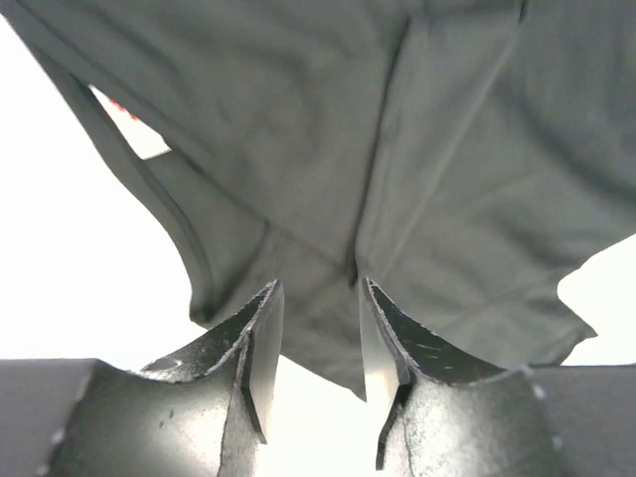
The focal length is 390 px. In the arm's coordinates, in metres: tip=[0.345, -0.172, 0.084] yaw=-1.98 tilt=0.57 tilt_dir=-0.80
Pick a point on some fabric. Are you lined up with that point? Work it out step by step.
Fabric: pixel (438, 149)
Going straight down, the gripper lands at: (288, 228)
Gap right in the picture ≈ 0.088 m
Gap up in the picture ≈ 0.040 m
Picture right, in the arm's axes = (cos(yaw), sin(yaw)) = (cos(-1.98), sin(-1.98)) = (-0.398, -0.917)
Picture up, in the arm's axes = (-sin(yaw), cos(yaw)) = (0.917, -0.398)
Move = gap right * picture right + gap up * picture up = 0.088 * (-0.398, -0.917) + 0.040 * (0.917, -0.398) = (0.002, -0.097) m
New position = tip + move = (0.345, -0.172) + (0.002, -0.097) = (0.347, -0.269) m
Length of the move = sqrt(0.002^2 + (-0.097)^2) = 0.097 m
Lined up (within 0.02 m)? 0.097 >= 0.02, so no
